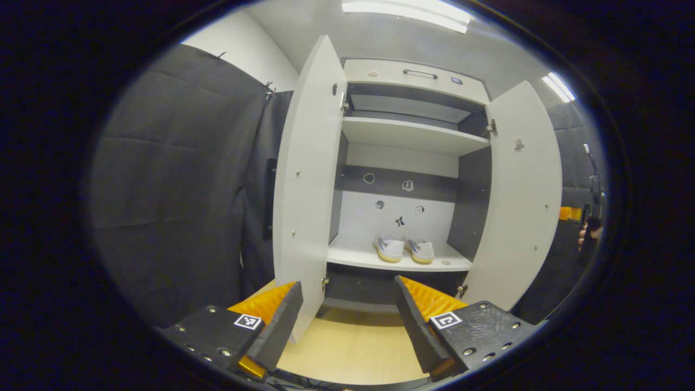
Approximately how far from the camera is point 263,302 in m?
0.093

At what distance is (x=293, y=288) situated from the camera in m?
0.124

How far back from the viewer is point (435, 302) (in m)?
0.090

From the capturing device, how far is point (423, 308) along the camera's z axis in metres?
0.086

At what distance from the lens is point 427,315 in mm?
77

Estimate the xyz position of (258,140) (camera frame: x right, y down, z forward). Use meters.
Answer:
(-0.458, -0.335, 0.771)

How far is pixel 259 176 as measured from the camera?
2.566 ft

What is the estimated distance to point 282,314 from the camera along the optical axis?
84 millimetres

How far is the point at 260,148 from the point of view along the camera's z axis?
0.775 metres

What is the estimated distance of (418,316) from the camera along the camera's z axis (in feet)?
0.251
